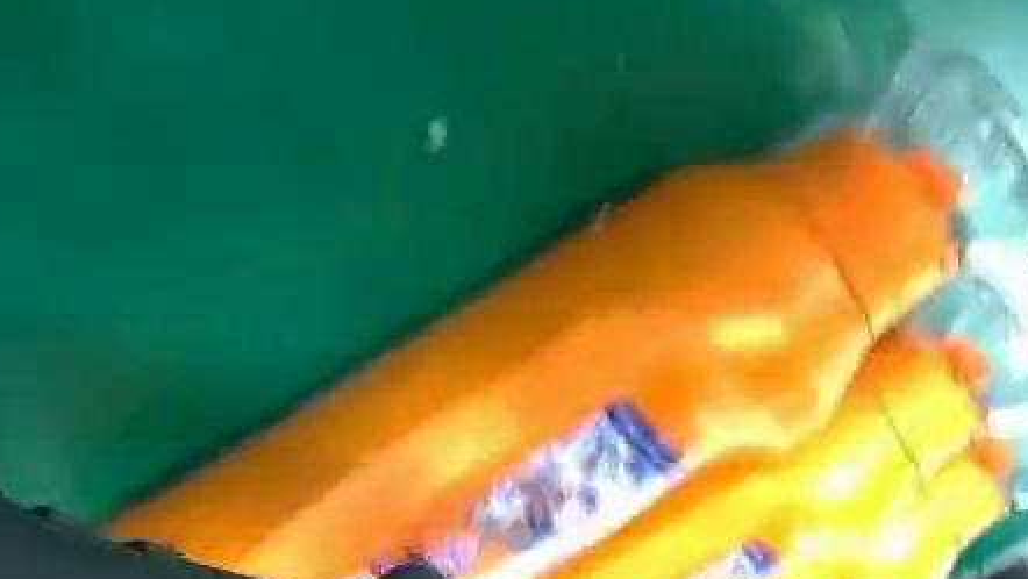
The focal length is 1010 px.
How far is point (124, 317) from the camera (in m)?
0.244
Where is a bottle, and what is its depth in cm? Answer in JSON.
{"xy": [654, 354], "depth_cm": 25.2}
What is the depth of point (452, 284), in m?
0.282
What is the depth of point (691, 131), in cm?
26.8
